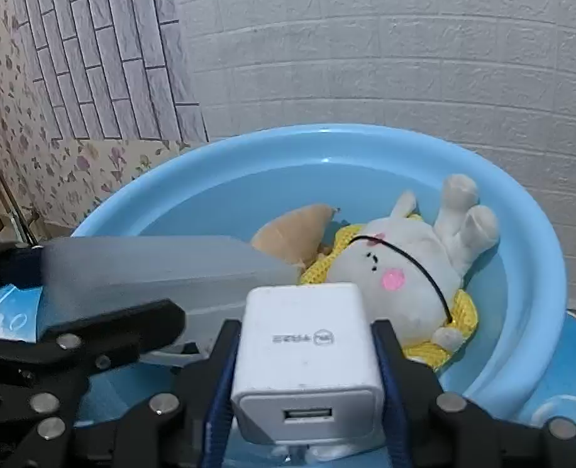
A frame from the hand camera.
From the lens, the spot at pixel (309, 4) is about 57.5 cm away.
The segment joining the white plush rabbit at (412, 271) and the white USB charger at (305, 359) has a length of 11.2 cm.
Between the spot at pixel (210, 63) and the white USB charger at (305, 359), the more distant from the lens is the spot at pixel (210, 63).
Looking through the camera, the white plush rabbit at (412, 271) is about 18.9 cm away.
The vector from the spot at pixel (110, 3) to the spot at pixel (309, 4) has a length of 47.9 cm.
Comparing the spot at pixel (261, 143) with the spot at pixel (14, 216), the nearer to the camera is the spot at pixel (261, 143).
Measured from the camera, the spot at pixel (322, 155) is 27.7 cm away.
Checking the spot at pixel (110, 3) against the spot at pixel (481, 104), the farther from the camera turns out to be the spot at pixel (110, 3).
